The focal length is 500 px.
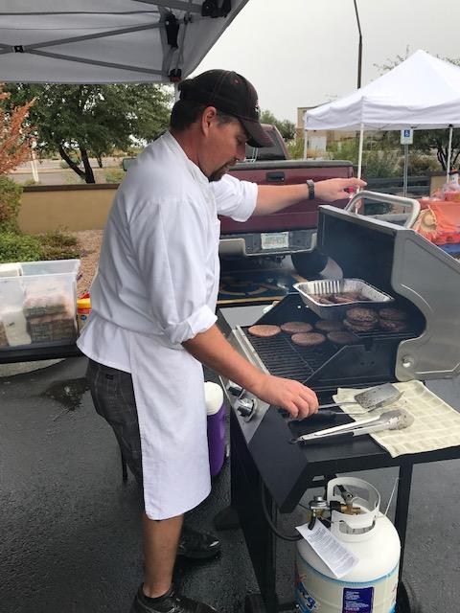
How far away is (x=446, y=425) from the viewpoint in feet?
5.08

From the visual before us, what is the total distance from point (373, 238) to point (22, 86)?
13.5m

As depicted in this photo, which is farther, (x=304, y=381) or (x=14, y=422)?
(x=14, y=422)

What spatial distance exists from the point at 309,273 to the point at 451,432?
5.48m

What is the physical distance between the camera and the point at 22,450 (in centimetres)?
332

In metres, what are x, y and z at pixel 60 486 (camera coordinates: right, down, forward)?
(-1.01, 1.07, 2.99)

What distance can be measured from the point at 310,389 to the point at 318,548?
0.47 meters

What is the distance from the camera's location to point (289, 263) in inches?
301

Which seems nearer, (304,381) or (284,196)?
(304,381)

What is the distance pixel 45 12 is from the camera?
333 cm

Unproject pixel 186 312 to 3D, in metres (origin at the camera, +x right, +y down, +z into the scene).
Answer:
(-0.13, 0.02, 1.46)

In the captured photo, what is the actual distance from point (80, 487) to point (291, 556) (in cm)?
131

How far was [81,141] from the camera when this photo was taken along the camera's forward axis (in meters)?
14.2

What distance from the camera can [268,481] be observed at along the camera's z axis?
145cm

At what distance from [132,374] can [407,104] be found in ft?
25.5

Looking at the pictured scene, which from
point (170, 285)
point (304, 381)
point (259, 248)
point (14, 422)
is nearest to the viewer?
point (170, 285)

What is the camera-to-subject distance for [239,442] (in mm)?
2359

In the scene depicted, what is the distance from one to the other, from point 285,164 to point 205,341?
4.50 metres

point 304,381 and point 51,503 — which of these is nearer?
point 304,381

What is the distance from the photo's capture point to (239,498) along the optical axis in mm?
2504

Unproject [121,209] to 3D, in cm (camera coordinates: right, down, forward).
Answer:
(-33, -30, 153)

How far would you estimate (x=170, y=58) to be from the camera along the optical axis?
4109mm

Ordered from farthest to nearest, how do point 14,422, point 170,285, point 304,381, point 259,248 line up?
point 259,248, point 14,422, point 304,381, point 170,285
